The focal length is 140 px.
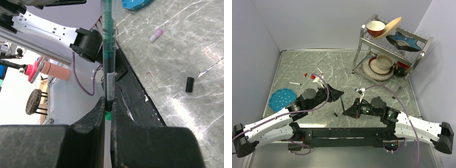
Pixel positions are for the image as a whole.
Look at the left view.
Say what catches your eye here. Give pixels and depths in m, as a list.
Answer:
- dark teal-green pen (108, 59): 0.108 m
- black cap (189, 84): 0.279 m

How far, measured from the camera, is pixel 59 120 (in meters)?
0.66

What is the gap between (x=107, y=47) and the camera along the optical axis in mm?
102

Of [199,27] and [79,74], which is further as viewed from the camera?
[79,74]

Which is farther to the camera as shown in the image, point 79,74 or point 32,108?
point 32,108

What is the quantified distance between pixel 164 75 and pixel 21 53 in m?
1.22

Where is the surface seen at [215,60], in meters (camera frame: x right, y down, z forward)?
(0.195, -0.045, 0.263)

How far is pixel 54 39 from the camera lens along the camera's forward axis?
0.39m

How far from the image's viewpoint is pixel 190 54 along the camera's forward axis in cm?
30.3

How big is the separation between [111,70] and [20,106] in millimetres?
2672

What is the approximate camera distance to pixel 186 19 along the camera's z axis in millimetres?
335

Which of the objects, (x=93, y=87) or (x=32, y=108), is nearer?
(x=93, y=87)

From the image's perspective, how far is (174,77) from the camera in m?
0.31

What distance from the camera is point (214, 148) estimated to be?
226 mm

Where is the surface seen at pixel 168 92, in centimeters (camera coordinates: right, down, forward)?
(12.3, 2.0, 31.2)

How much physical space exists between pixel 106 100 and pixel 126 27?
43.9 cm

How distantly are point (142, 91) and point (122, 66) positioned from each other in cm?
12.0

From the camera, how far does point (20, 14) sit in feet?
1.26
